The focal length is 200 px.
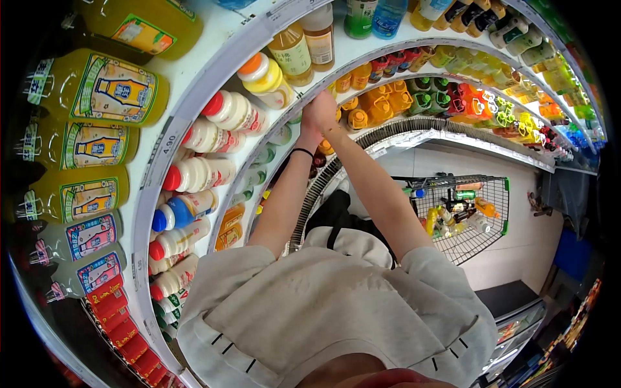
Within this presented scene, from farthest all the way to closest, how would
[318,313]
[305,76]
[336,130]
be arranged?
1. [336,130]
2. [305,76]
3. [318,313]

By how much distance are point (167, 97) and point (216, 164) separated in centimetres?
22.5

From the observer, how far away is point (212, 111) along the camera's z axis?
0.245m

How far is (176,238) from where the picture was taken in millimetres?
348

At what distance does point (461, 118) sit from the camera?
0.885 meters

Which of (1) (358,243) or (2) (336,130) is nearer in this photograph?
(2) (336,130)

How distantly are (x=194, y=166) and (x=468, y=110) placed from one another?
46.38 inches

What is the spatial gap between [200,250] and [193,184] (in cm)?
28.6

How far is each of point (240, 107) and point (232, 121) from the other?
0.088ft

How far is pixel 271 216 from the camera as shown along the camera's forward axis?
43.1 cm

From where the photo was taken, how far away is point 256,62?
223 millimetres

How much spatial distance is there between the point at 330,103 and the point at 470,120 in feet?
3.313

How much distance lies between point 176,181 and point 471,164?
2003 millimetres

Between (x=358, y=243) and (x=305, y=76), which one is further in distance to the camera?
(x=358, y=243)

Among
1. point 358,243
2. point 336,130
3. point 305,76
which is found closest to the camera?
point 305,76

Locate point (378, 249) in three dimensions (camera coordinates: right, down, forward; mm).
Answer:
(202, 164, 540)

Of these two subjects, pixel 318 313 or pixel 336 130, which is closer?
pixel 318 313

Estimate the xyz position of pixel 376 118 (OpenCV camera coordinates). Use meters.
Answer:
(0.307, -0.340, 0.827)

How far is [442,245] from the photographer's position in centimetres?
99.8

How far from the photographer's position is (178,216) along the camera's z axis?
32.1cm

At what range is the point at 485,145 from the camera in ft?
3.144

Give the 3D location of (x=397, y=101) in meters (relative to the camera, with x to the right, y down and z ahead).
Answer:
(0.405, -0.423, 0.778)

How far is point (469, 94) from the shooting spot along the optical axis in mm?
707
